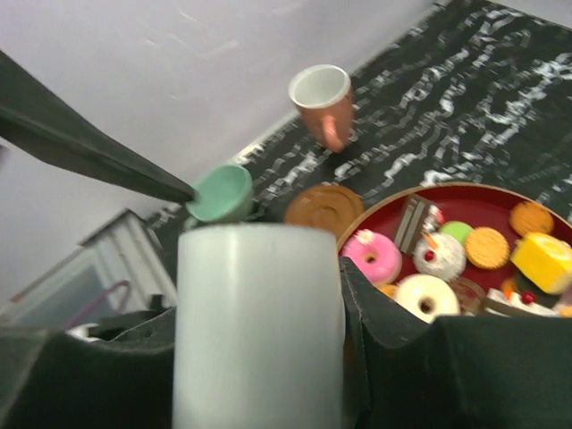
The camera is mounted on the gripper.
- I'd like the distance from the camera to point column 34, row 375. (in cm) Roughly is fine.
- 4 centimetres
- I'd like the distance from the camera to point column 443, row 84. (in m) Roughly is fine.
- 0.59 metres
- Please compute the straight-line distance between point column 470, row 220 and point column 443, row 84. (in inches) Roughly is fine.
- 10 inches
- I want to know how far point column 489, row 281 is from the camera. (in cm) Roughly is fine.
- 42 centimetres
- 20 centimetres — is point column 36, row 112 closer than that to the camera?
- yes
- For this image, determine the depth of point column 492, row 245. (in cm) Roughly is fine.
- 42 centimetres
